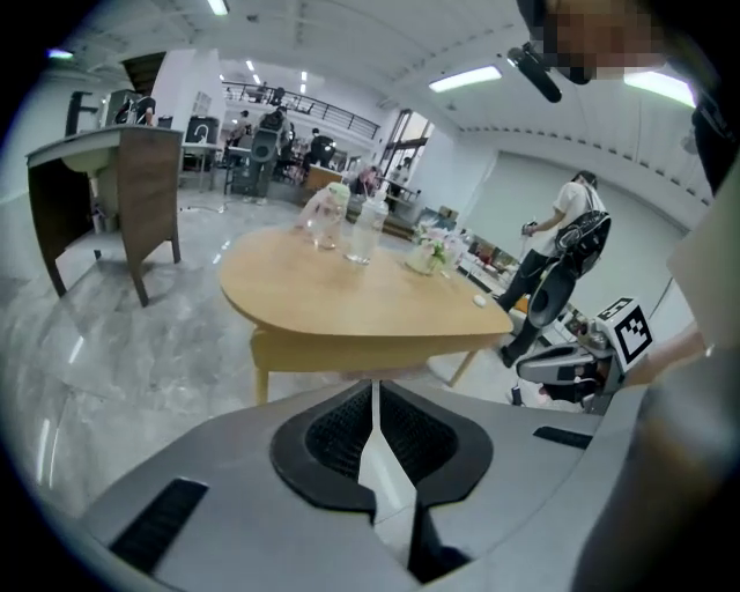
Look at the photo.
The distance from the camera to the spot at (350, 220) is 299.7 cm.
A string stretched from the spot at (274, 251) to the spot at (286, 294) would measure 16.9 cm.
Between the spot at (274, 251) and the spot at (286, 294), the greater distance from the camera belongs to the spot at (274, 251).
